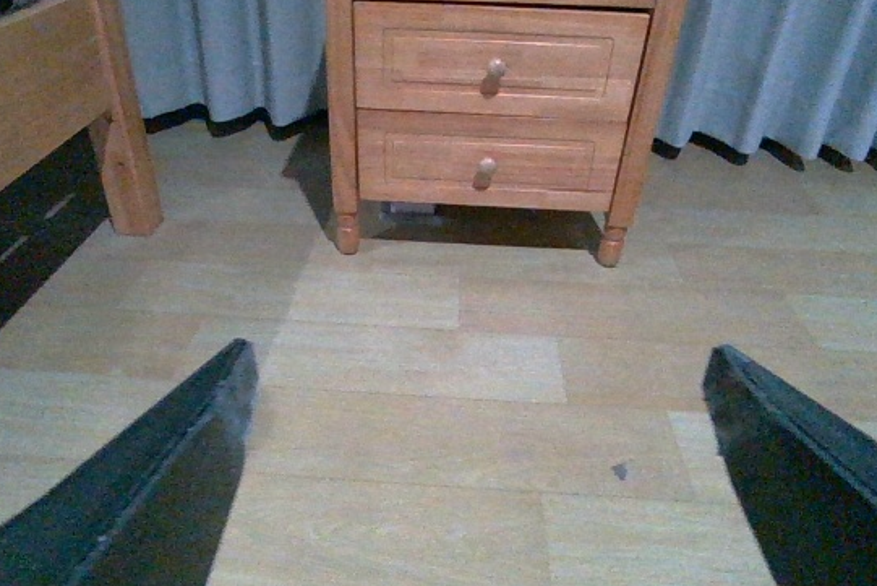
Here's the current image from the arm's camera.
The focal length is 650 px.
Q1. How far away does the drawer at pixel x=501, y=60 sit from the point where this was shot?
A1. About 84 cm.

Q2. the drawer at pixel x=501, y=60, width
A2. About 14 cm.

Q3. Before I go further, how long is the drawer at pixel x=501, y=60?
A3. About 37 cm.

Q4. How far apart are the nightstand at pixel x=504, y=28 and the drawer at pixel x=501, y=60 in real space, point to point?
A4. About 4 cm.

